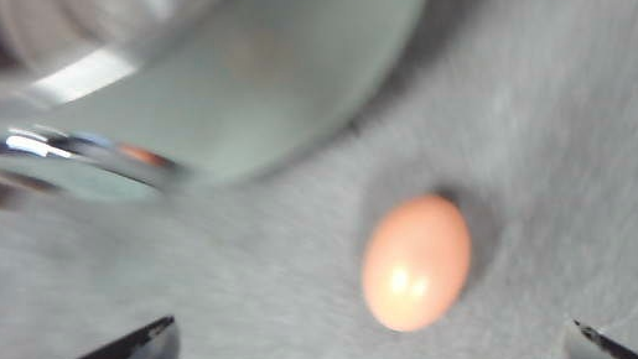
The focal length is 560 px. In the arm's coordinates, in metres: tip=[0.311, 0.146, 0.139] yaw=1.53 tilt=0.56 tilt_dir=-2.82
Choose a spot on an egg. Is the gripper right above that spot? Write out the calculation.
Egg: at (416, 261)
Spot straight below the gripper: (433, 323)
Offset right in the image ≈ -0.005 m
Offset up in the image ≈ 0.025 m
Image right, in the arm's axes = (cos(yaw), sin(yaw)) = (cos(1.53), sin(1.53)) = (0.041, 0.999)
Image up, in the arm's axes = (-sin(yaw), cos(yaw)) = (-0.999, 0.041)
Move = offset right * image right + offset up * image up = -0.005 * (0.041, 0.999) + 0.025 * (-0.999, 0.041) = (-0.025, -0.004) m
Goal = tip + move = (0.311, 0.146) + (-0.025, -0.004) = (0.286, 0.142) m
Distance to move = sqrt((-0.025)^2 + (-0.004)^2) = 0.025 m
Lined up (within 0.02 m)? 0.025 >= 0.02, so no
